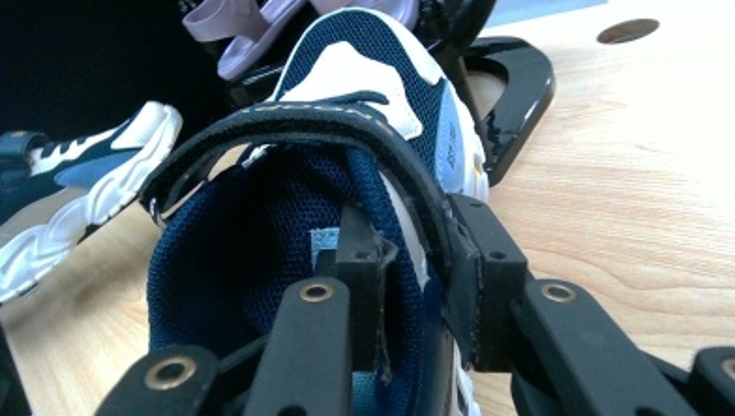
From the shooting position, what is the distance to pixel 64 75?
1009 mm

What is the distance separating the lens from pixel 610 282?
189 mm

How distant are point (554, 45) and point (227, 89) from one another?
324 millimetres

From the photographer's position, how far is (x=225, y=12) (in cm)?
32.3

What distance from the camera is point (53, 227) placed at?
0.346 m

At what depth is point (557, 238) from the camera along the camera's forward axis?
0.221 meters

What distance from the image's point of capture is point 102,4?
104.5 cm

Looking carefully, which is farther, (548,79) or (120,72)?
(120,72)

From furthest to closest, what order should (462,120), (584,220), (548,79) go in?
(548,79)
(584,220)
(462,120)

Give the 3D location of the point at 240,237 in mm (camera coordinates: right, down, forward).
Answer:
(-37, 8, 119)

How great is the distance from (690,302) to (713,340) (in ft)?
0.058

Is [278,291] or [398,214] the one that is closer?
[398,214]

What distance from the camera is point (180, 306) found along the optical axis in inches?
3.86

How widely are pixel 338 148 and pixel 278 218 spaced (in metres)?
0.033

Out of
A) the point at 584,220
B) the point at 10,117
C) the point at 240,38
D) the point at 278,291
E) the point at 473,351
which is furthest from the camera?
the point at 10,117

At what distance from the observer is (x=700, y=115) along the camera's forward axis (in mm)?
246

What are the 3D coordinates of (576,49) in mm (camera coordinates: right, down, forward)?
(200, -151, 379)

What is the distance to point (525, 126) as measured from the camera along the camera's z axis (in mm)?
302

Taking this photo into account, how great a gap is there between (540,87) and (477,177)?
0.212 metres

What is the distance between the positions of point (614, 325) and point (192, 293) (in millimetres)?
90

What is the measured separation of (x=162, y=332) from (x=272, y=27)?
1.040ft

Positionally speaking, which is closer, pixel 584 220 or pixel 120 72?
pixel 584 220

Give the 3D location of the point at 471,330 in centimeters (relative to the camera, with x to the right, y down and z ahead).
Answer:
(2.0, 2.3, 7.8)
